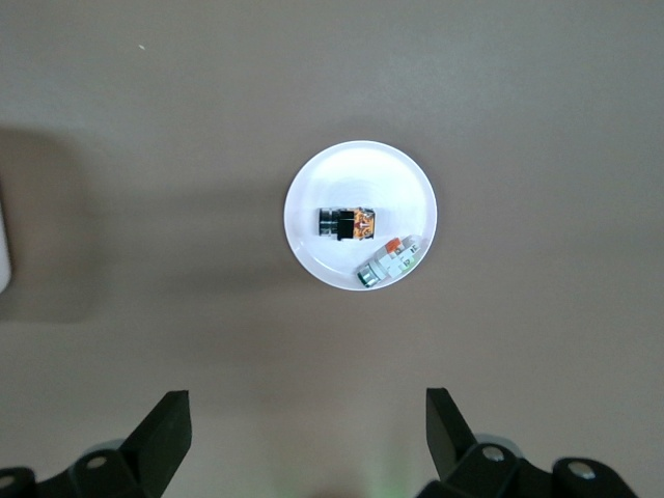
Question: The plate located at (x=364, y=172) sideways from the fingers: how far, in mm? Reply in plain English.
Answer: To be in line with the plate located at (x=364, y=172), the fingertips should slide 50 mm to the right.

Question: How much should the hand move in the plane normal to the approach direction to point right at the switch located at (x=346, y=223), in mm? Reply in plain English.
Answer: In the gripper's frame, pointing the fingers straight at the switch located at (x=346, y=223) calls for a shift of 27 mm to the right and 55 mm up.

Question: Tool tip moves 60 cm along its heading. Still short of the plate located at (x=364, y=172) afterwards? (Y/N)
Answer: N

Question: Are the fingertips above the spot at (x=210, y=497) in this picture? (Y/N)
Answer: Y.

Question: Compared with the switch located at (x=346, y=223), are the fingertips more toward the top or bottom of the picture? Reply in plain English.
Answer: The fingertips are nearer the bottom of the picture than the switch located at (x=346, y=223).

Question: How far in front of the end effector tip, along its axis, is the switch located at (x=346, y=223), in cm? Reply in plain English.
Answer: The forward distance from the fingertips along the tool axis to the switch located at (x=346, y=223) is 32.0 cm.

